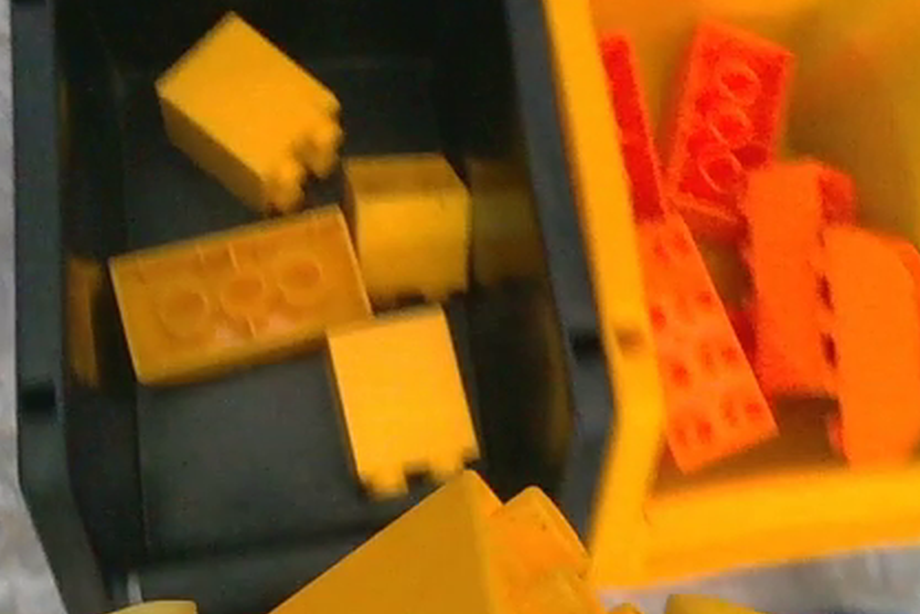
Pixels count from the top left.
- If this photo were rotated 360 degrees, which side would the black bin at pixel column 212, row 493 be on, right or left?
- left
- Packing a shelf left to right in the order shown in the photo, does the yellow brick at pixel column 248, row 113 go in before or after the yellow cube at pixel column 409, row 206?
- before
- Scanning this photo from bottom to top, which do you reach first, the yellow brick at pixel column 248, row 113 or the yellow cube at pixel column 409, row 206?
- the yellow cube
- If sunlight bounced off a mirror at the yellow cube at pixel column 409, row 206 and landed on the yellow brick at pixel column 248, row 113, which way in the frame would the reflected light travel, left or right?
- left
